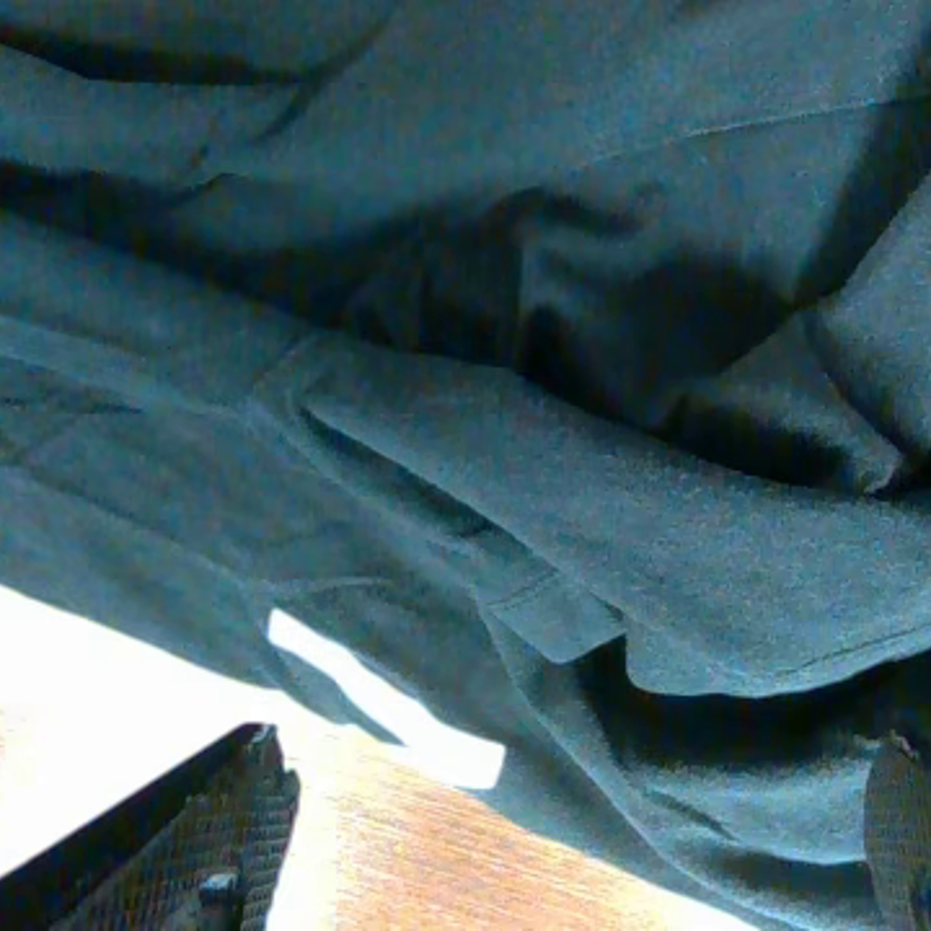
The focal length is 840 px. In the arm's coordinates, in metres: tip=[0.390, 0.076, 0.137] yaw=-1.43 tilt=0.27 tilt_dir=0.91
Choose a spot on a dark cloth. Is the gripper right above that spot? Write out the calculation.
Dark cloth: at (650, 350)
Going straight down, the gripper lands at: (652, 545)
Offset right in the image ≈ -0.005 m
Offset up in the image ≈ 0.036 m
Image right, in the arm's axes = (cos(yaw), sin(yaw)) = (cos(-1.43), sin(-1.43)) = (0.140, -0.990)
Image up, in the arm's axes = (-sin(yaw), cos(yaw)) = (0.990, 0.140)
Move = offset right × image right + offset up × image up = -0.005 × (0.140, -0.990) + 0.036 × (0.990, 0.140) = (0.035, 0.010) m
New position = tip + move = (0.390, 0.076) + (0.035, 0.010) = (0.425, 0.086) m
Length of the move = √(0.035² + 0.010²) = 0.036 m
Lined up (within 0.02 m)? 0.036 ≥ 0.02, so no
